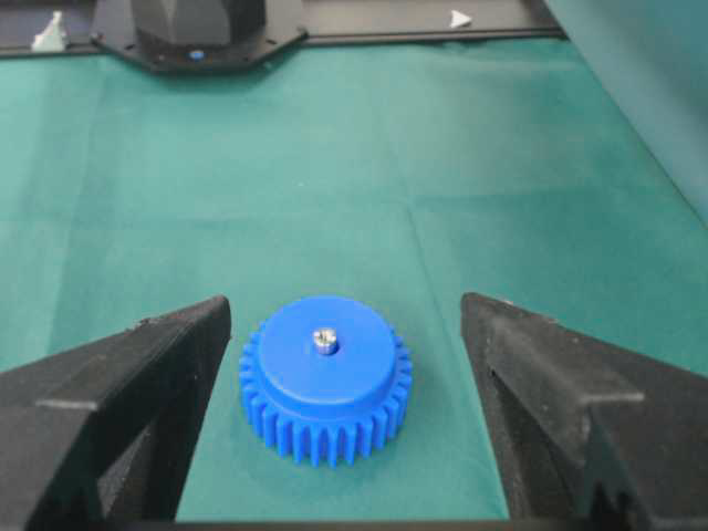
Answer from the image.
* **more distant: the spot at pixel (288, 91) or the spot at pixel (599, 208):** spot at pixel (288, 91)
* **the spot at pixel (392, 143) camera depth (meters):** 0.54
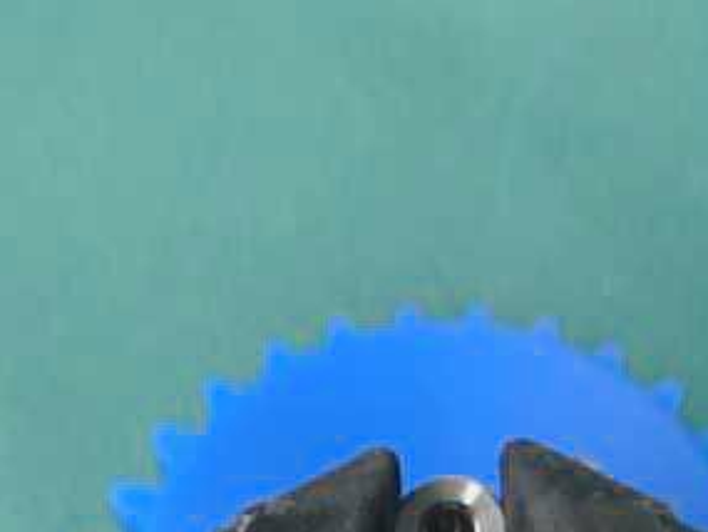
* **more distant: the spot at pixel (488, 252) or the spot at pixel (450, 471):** spot at pixel (488, 252)
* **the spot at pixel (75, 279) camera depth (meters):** 0.23
